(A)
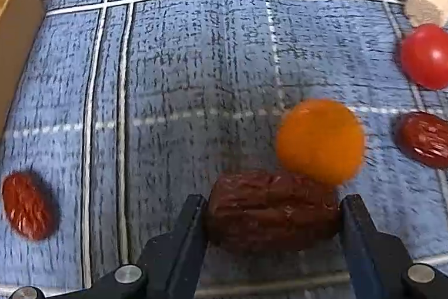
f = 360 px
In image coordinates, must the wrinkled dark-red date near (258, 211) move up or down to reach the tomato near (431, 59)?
Up
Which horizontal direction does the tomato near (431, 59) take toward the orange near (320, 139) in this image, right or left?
Left
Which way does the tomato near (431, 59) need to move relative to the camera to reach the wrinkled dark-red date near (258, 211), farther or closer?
Closer
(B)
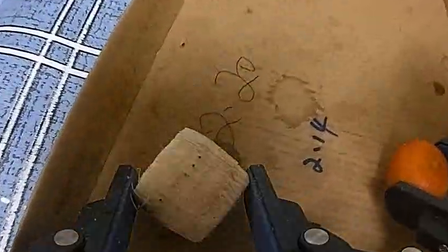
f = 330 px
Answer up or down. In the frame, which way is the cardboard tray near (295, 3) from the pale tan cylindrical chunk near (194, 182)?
Up
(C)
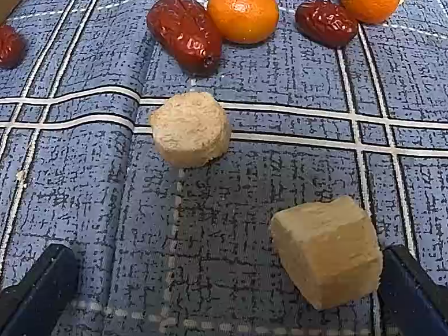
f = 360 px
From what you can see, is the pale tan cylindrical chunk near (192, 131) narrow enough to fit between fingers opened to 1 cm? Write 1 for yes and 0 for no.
0
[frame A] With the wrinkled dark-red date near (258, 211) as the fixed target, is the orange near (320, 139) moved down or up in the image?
Down
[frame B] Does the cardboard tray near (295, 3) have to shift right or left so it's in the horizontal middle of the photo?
Left
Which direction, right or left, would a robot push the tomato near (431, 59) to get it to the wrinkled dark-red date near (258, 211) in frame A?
Left
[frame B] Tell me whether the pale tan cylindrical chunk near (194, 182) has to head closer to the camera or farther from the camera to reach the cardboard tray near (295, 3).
Farther
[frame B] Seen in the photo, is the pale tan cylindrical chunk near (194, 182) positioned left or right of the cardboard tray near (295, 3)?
Left
